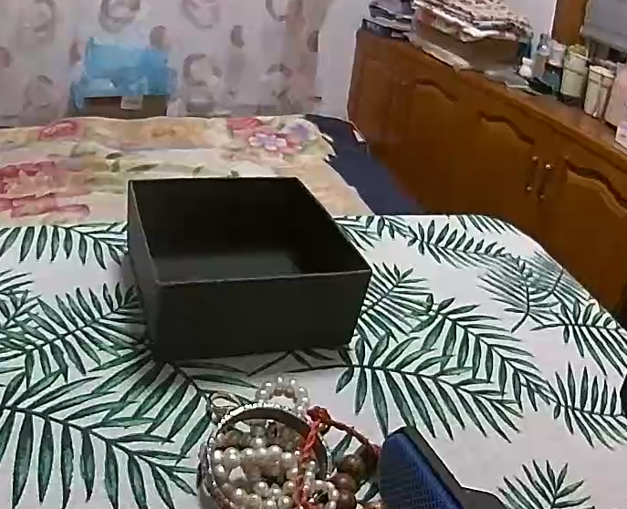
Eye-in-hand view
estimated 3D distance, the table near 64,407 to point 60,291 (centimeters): 10.6
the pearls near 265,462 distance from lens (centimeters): 25.0
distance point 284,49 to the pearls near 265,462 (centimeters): 214.9
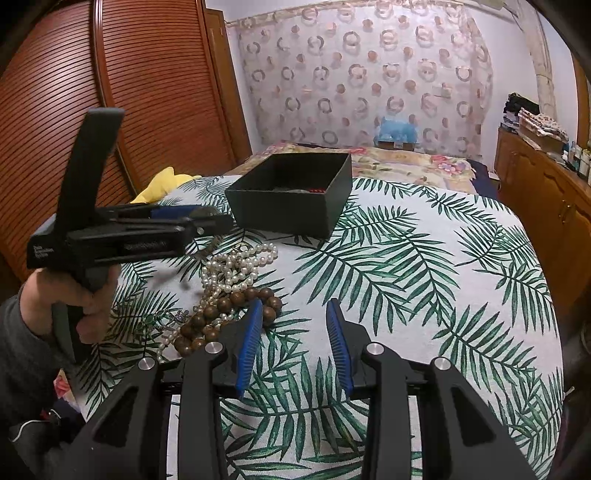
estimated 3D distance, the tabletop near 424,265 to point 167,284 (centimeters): 28.1
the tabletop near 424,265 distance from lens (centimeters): 19.6
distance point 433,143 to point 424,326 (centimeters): 204.4
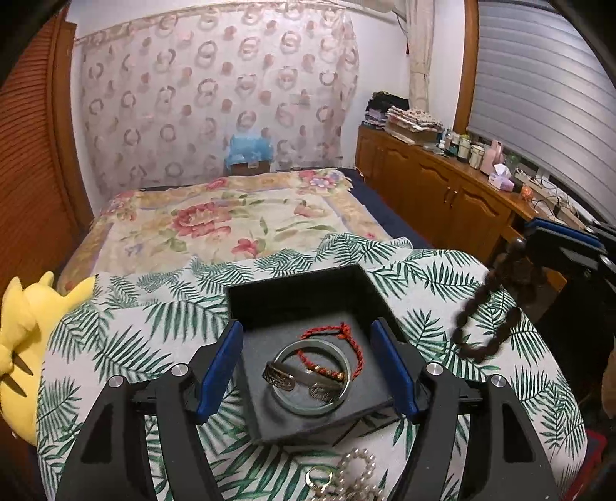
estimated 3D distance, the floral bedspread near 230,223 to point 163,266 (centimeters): 32.3
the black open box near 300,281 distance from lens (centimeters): 21.3
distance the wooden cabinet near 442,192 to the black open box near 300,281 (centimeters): 138.3
